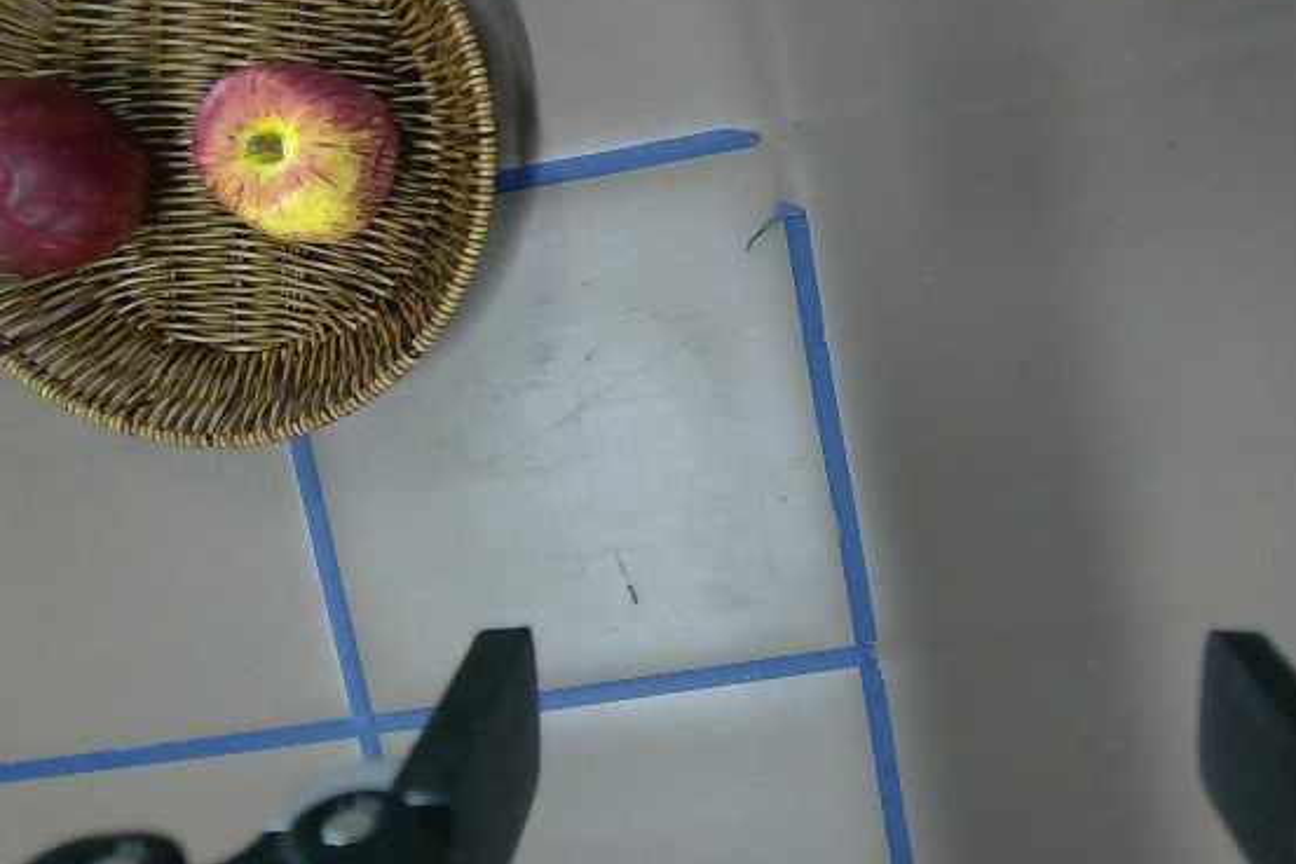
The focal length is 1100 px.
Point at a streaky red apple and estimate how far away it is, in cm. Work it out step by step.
Position in the image: (76, 169)
Edges: (74, 90), (74, 268)
Size in pixels = 268 - 90 = 178 px
Actual size ~ 7.0 cm
Distance = focal length * actual size / size in pixels = 1100 * 7.0 / 178 = 43.3 cm
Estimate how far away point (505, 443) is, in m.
0.48
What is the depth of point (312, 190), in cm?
39.9
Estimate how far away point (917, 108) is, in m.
0.45
